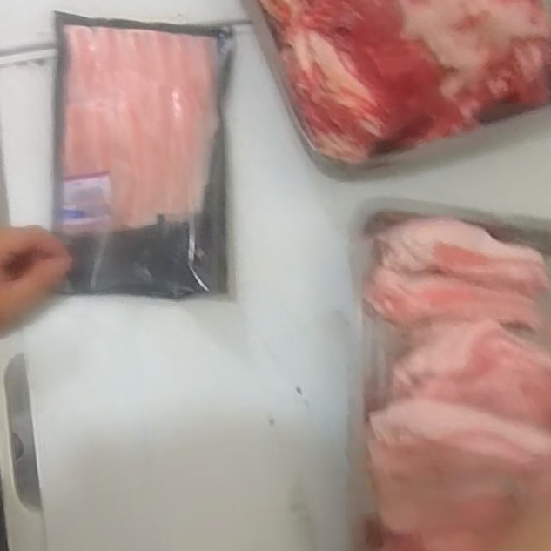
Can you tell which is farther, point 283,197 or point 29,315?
point 283,197

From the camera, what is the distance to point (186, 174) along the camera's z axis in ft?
1.821

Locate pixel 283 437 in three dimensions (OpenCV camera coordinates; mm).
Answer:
(0, 142, 569)

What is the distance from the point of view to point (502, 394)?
1.935ft

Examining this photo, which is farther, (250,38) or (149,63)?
(250,38)

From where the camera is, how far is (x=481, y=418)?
0.565 m

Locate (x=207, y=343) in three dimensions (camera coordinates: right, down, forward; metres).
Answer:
(-0.069, 0.063, 0.565)

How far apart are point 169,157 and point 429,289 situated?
281mm

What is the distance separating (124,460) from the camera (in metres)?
0.545

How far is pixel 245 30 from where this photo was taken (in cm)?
59.5

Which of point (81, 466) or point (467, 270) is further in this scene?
point (467, 270)

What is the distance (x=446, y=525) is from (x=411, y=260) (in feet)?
0.741

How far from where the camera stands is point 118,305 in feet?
1.783

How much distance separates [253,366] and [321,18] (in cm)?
34.5

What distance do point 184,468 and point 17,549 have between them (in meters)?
0.159

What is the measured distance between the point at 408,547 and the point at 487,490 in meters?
0.102

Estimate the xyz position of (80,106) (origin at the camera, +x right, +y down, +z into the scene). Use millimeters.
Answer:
(-193, -168, 516)

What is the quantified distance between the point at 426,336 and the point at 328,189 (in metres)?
0.164

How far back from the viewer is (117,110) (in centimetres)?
52.0

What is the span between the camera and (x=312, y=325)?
58.1cm

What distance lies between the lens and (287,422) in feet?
1.869
